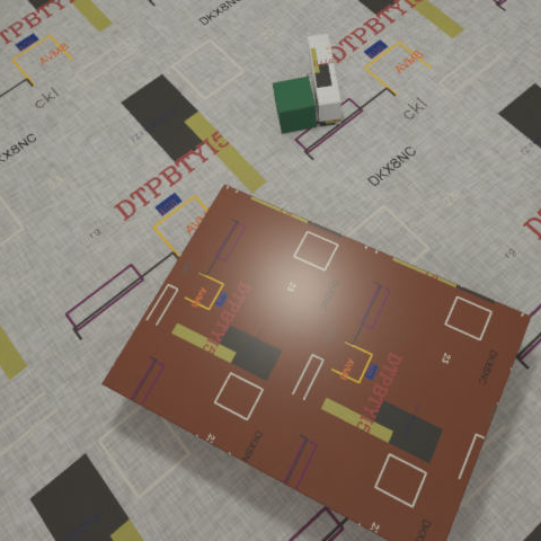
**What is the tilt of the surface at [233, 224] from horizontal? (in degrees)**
Approx. 0°

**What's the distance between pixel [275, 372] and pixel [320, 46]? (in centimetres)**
Approx. 29.5 centimetres

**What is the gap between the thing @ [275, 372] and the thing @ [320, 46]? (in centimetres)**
Approx. 10.8 centimetres

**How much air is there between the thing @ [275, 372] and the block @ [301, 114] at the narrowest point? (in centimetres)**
Approx. 8.7 centimetres

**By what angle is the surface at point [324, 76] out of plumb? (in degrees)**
Approx. 90°

